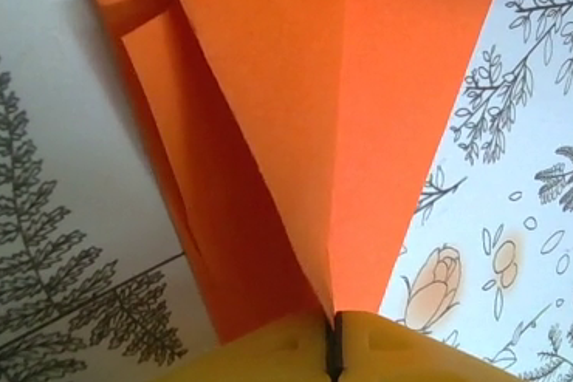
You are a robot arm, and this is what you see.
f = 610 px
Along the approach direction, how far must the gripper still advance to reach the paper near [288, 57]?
Approximately 11 millimeters.
